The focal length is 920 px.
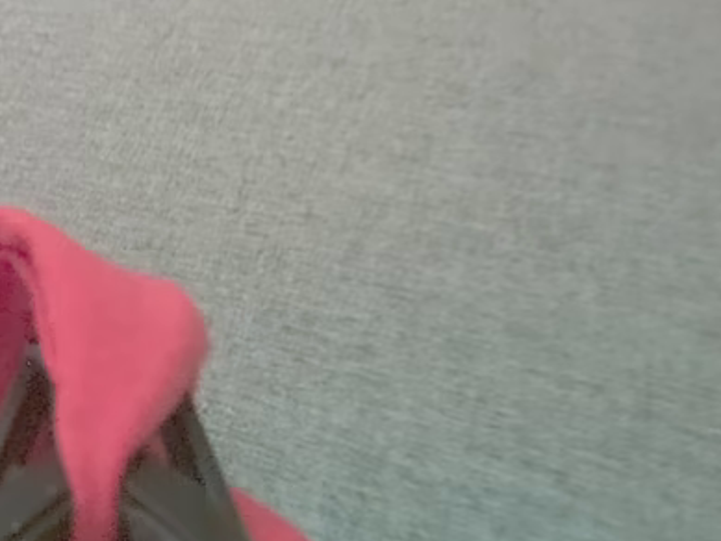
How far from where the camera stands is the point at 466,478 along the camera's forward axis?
16.3cm

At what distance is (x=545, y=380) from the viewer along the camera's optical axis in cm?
17.6

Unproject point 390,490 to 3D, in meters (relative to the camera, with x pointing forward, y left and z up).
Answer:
(0.160, -0.004, -0.037)

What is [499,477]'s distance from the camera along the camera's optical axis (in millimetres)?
163

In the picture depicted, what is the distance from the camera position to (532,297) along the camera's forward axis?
7.36 inches

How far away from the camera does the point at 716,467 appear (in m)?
0.169

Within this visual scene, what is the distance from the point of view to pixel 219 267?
0.185m

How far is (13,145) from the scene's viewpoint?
205 millimetres

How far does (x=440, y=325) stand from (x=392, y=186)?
3.6 cm

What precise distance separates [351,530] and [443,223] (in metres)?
0.069

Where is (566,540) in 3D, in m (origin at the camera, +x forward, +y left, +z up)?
(0.158, -0.031, -0.043)

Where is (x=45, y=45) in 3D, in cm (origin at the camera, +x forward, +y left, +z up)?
(23.1, 8.1, 6.0)

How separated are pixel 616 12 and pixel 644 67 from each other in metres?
0.023

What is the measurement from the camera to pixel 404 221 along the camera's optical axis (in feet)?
0.644

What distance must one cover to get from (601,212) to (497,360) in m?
0.043

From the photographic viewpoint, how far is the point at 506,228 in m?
0.197
